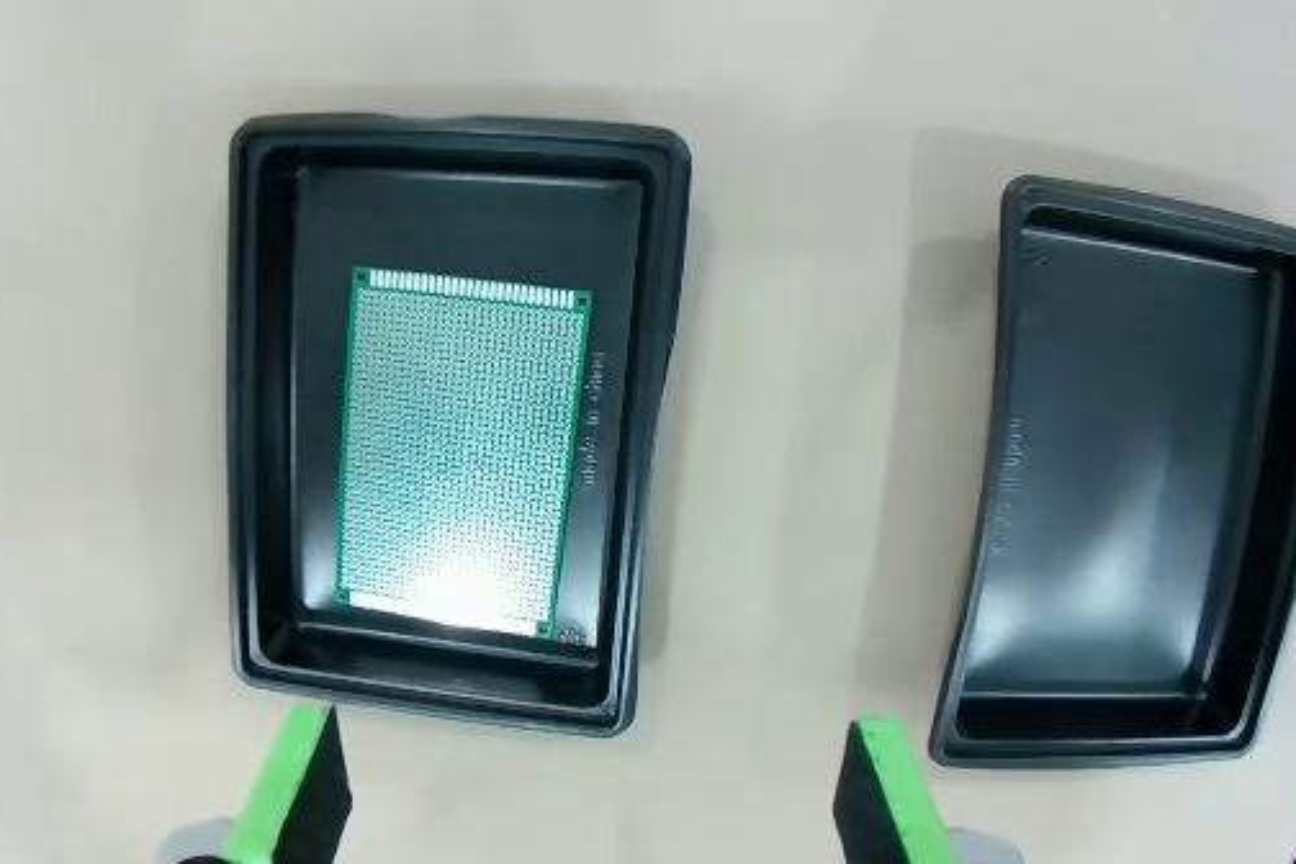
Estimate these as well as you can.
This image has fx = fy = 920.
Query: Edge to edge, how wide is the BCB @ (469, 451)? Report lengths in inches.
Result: roughly 3.1 inches
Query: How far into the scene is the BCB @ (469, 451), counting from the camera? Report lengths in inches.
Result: roughly 12.0 inches
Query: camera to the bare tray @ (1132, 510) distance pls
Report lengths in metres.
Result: roughly 0.285 metres
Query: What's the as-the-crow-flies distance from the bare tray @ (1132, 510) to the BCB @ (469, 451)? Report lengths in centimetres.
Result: roughly 23.4 centimetres
